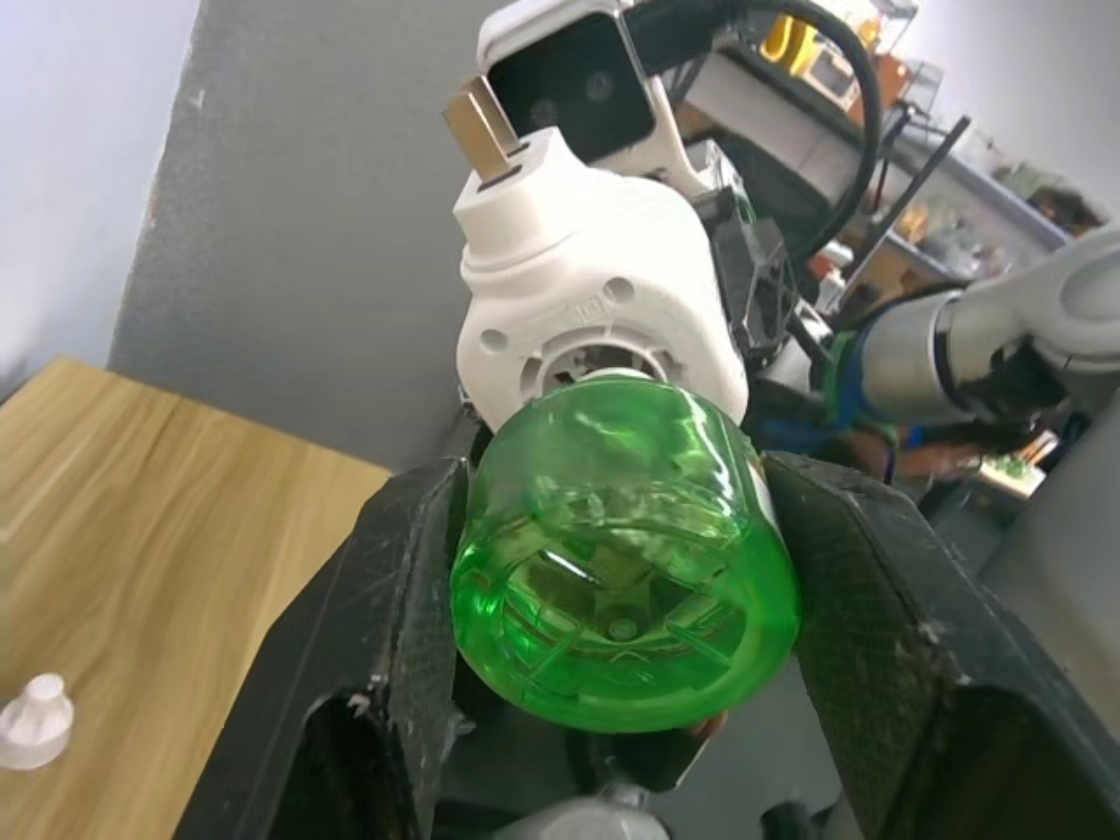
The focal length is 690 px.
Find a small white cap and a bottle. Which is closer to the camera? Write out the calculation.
Small white cap: at (35, 721), depth ~ 29.4 cm
Bottle: at (622, 562), depth ~ 8.6 cm
Compare the depths: 8.6 < 29.4
Closer: bottle
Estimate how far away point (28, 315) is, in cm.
46.0
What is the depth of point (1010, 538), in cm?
27.7
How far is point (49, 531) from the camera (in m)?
0.388
